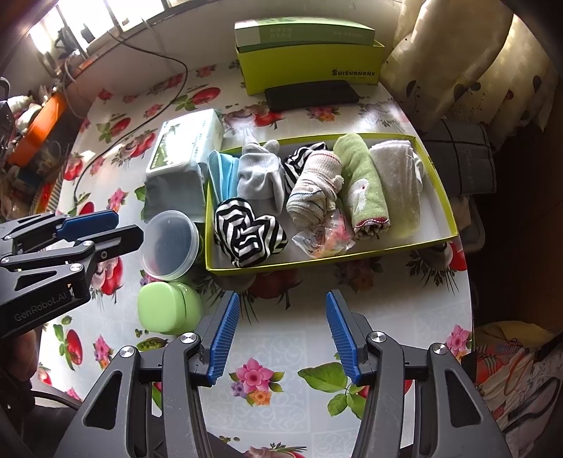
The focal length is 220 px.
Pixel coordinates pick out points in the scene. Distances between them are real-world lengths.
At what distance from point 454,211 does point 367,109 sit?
1.363 ft

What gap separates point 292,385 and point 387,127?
39.1cm

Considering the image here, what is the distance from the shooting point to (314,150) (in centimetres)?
23.9

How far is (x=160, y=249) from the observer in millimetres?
195

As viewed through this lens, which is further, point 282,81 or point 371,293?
point 282,81

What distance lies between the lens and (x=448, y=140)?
43.3 centimetres

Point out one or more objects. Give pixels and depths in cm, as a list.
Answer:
- beige rolled sock (313,189): 19.3 cm
- shallow green-rimmed box (441,193): 21.2 cm
- green towel (362,183): 19.7 cm
- blue cloth (220,173): 23.6 cm
- white towel (398,180): 19.1 cm
- striped black-and-white cloth (248,234): 20.4 cm

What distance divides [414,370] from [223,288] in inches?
8.16

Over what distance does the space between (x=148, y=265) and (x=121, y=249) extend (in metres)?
0.079

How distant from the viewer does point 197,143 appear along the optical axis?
0.228 metres

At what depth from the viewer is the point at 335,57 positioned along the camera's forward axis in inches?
11.11

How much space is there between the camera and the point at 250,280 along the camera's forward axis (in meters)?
0.233

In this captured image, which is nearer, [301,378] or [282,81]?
[301,378]

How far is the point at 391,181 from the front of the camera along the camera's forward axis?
0.634 feet

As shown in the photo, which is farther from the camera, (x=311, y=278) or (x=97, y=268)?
(x=97, y=268)

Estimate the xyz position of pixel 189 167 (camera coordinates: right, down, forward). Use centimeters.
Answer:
(-10.2, -8.0, 21.7)

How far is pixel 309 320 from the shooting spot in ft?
0.698

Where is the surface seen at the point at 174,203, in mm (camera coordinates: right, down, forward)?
(-127, -43, 233)
